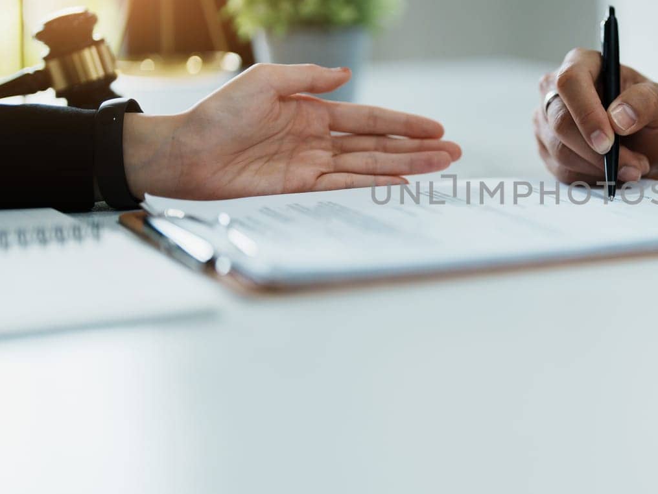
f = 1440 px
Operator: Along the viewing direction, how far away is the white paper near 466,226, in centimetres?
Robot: 64.7 cm
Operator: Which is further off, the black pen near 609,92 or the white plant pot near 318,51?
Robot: The white plant pot
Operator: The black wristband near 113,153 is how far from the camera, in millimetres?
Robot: 731 mm
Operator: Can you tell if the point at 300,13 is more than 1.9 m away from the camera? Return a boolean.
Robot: False
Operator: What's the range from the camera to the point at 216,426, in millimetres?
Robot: 496 mm
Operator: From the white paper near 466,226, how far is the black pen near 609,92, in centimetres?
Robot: 16.0 cm
